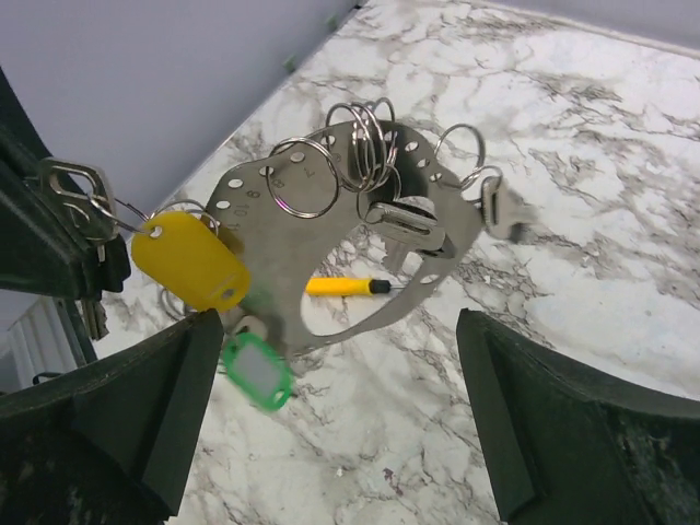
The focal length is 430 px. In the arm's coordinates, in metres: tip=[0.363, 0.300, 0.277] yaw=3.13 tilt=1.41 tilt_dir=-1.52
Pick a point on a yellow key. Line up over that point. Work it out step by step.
Yellow key: at (183, 256)
Going straight down, the gripper lands at: (463, 432)
Gap right in the picture: about -0.028 m
Gap up in the picture: about 0.008 m
Picture right, in the arm's axes = (cos(yaw), sin(yaw)) = (cos(3.13), sin(3.13)) = (-1.000, 0.012)
Picture up, in the arm's axes = (-sin(yaw), cos(yaw)) = (-0.012, -1.000)
Move = gap right * picture right + gap up * picture up = -0.028 * (-1.000, 0.012) + 0.008 * (-0.012, -1.000) = (0.028, -0.008) m
Target = tip + move = (0.363, 0.300) + (0.028, -0.008) = (0.391, 0.292) m
Length of the move = sqrt(0.028^2 + (-0.008)^2) = 0.029 m
Lined up to begin with (within 0.02 m)? 0.029 >= 0.02, so no
